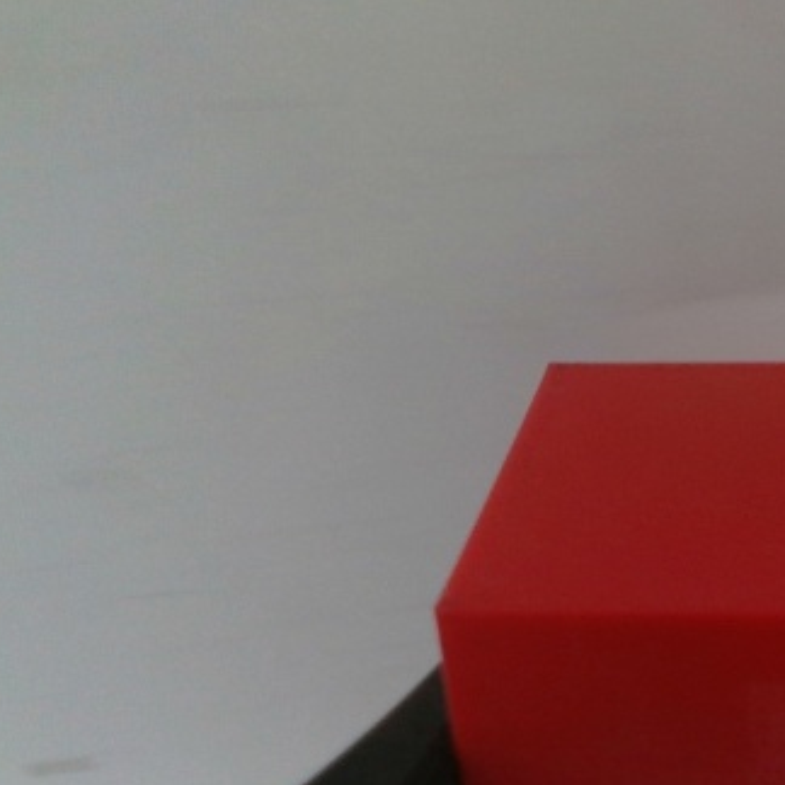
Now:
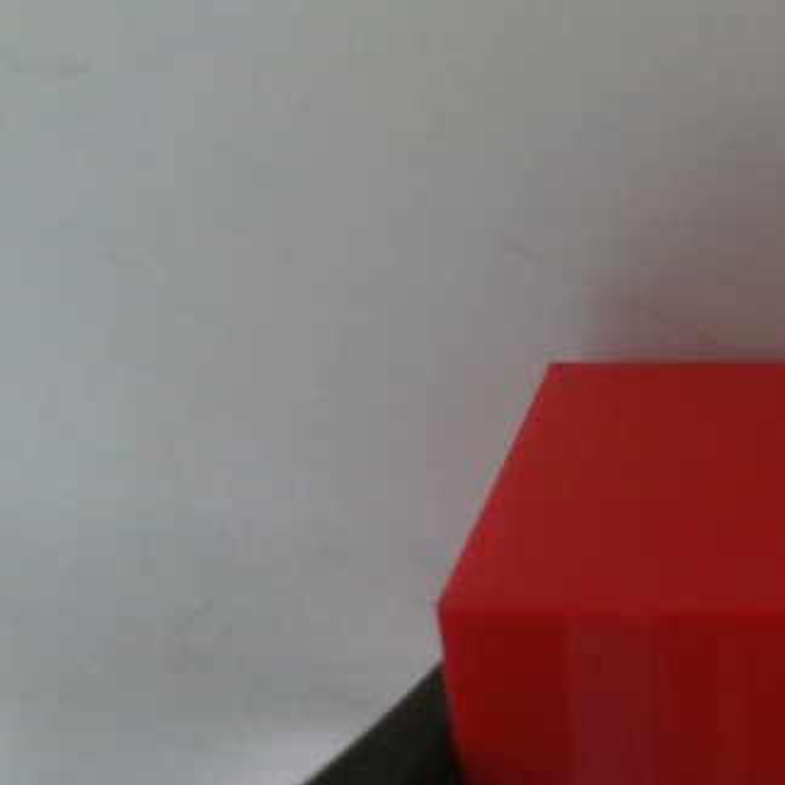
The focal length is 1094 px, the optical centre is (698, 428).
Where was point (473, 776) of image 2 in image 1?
on the gripper
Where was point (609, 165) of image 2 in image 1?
out of view
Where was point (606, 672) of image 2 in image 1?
moved
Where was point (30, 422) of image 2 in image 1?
out of view
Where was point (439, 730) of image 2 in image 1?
on the gripper
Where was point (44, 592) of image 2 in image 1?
out of view
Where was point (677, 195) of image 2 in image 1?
out of view
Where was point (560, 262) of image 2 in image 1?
out of view
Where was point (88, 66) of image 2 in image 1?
out of view
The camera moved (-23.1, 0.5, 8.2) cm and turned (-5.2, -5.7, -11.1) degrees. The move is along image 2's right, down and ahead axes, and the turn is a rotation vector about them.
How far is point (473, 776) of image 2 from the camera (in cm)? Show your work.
In image 1: it moves with the camera, so can't triangulate
Depth ≈ 9.4 cm
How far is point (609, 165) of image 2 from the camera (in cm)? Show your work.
In image 1: out of view, so can't triangulate
Depth ≈ 12.8 cm
